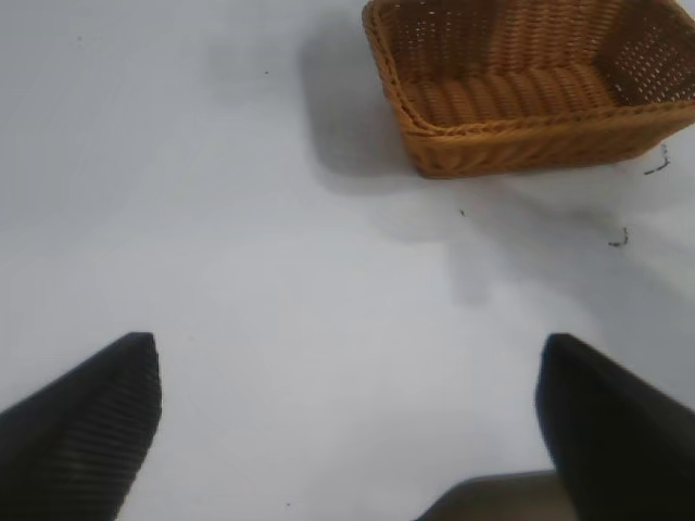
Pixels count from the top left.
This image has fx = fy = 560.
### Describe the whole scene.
A brown woven basket sits near the top right of a white surface that has a few small dark marks on it. Two dark, blurry gripper fingers reach in from the lower left and lower right. Most of the surface between them is bare, and a brownish area shows past its edge at the bottom.

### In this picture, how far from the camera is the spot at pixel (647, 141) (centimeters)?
Roughly 43.1 cm.

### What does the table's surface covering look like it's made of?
Smooth white plastic or laminate

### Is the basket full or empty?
The part of the basket that can be seen is empty.

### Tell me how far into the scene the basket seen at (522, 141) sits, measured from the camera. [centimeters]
Roughly 38.5 cm.

